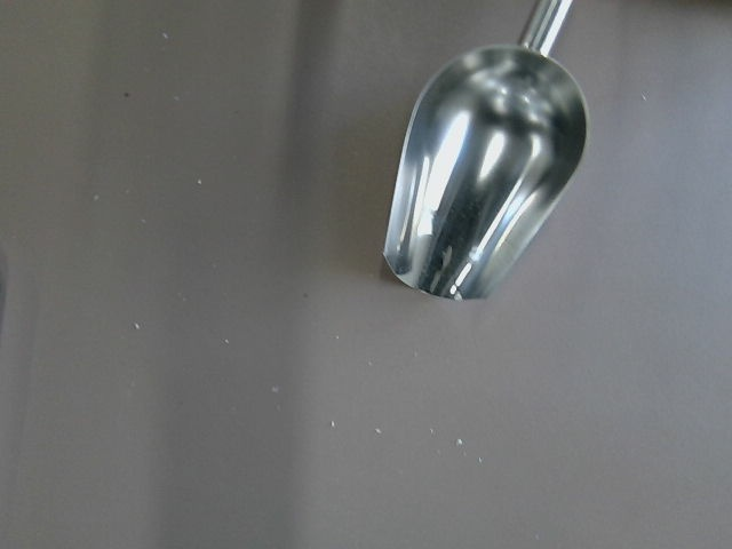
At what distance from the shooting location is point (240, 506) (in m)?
0.336

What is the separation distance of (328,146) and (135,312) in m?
0.160

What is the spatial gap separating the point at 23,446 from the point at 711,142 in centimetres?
47.4

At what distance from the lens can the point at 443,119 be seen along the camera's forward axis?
296mm

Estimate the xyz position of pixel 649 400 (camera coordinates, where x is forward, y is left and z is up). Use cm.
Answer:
(33.4, -17.8, -8.1)

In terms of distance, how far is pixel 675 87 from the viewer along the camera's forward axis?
0.328m

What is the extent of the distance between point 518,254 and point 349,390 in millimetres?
133

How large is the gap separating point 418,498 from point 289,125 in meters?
0.248

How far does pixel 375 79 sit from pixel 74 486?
320 millimetres

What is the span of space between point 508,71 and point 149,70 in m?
0.217

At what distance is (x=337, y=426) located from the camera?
334mm

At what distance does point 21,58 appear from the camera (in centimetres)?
32.8

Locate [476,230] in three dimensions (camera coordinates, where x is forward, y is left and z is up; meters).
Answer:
(0.311, -0.064, 0.025)

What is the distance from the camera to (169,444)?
1.097 feet

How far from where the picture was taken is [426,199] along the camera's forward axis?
0.307 m

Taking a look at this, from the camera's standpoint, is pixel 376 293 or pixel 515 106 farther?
pixel 376 293

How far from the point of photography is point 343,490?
1.100ft

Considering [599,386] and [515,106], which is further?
[599,386]

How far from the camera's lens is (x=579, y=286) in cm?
33.2

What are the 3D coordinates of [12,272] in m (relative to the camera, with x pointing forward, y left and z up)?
(0.331, 0.223, 0.000)
